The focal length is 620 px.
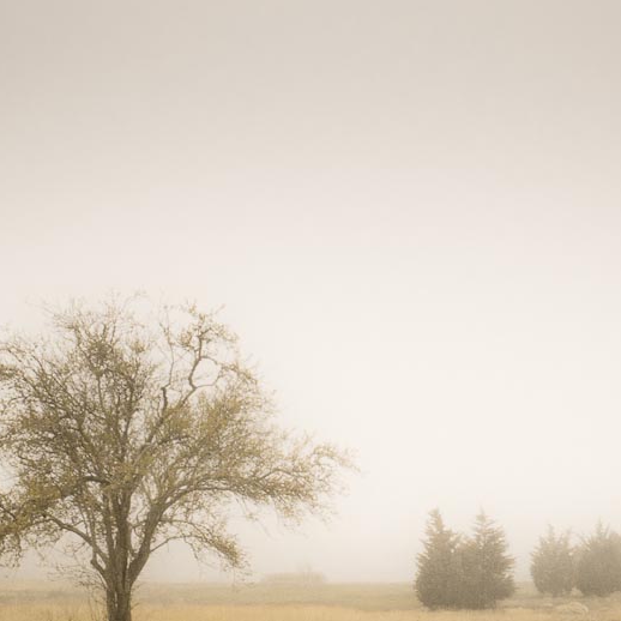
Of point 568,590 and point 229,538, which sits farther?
point 568,590

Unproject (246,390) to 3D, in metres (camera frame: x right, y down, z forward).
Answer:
(-1.99, 2.70, 19.49)

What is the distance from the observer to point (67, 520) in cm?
1769

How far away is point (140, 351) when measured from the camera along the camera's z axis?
1863cm

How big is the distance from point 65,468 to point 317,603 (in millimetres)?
20383

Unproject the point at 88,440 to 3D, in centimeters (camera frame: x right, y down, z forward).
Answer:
(-644, 395, 1795)

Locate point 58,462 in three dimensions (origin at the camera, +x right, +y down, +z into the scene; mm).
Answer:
(-7275, 4552, 17787)

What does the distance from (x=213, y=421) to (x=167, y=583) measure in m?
40.7

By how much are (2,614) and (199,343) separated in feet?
44.5

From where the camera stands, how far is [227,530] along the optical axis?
18419 millimetres

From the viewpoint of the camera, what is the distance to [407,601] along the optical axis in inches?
1443

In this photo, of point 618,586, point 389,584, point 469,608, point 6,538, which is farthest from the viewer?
point 389,584

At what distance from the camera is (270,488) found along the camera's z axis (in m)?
18.5

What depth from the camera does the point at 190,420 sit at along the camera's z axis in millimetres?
18077

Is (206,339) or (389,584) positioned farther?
(389,584)

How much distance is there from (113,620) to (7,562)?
347 centimetres

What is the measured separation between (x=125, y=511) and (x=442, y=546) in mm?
22975

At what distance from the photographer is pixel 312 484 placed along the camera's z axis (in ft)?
61.8

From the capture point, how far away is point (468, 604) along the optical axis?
109 ft

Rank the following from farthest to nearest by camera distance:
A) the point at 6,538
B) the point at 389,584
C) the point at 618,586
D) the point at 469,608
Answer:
the point at 389,584 → the point at 618,586 → the point at 469,608 → the point at 6,538

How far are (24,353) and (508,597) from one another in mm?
32567

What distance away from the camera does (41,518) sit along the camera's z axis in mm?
16721
